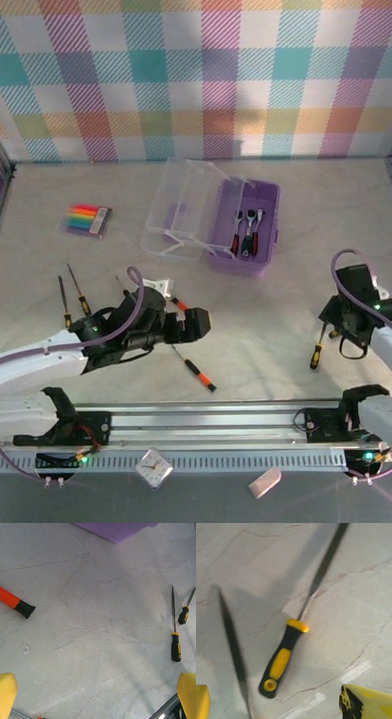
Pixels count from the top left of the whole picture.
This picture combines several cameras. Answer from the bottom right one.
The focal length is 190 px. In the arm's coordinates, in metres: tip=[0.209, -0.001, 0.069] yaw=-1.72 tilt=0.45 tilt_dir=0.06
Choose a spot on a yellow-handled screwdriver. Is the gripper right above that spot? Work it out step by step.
Yellow-handled screwdriver: at (281, 663)
Going straight down, the gripper lands at: (279, 669)
Offset right in the picture ~ 0.001 m
Offset up in the picture ~ 0.004 m
Picture right, in the arm's axes = (cos(yaw), sin(yaw)) = (cos(-1.72), sin(-1.72)) = (-0.149, -0.989)
Picture up, in the arm's axes = (-sin(yaw), cos(yaw)) = (0.989, -0.149)
Move = offset right * picture right + offset up * picture up = 0.001 * (-0.149, -0.989) + 0.004 * (0.989, -0.149) = (0.004, -0.002) m
Target = tip + move = (0.209, -0.001) + (0.004, -0.002) = (0.213, -0.003) m
Length of the move = sqrt(0.004**2 + (-0.002)**2) = 0.004 m
Lined up (within 0.02 m)? 0.004 < 0.02, so yes
